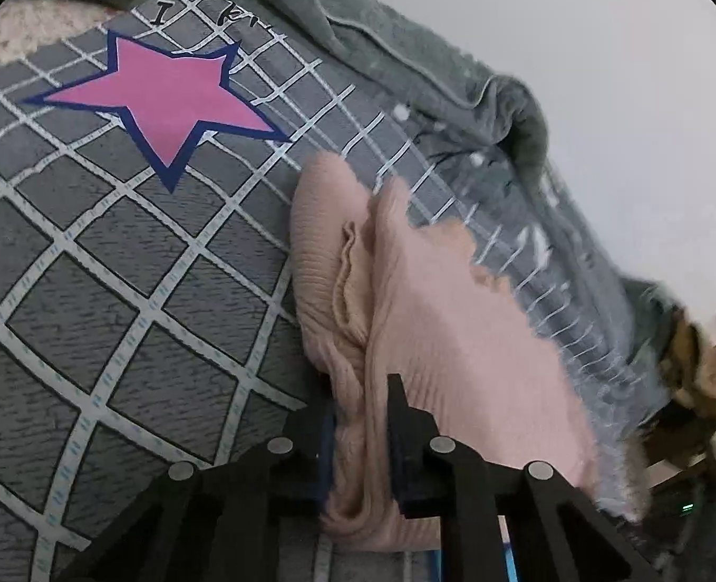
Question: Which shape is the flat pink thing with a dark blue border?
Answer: A five-pointed star

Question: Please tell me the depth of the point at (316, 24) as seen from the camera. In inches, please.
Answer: 9.9 inches

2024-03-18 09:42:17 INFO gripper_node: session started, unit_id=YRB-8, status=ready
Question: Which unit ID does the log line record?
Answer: The log line records the unit ID YRB-8.

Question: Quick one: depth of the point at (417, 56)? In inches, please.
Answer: 12.5 inches

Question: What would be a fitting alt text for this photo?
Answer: A black gripper reaches toward a folded pink ribbed cloth on patterned fabric.

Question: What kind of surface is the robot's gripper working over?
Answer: It is working over dark grey fabric with a white criss-cross grid pattern, like a bedsheet.

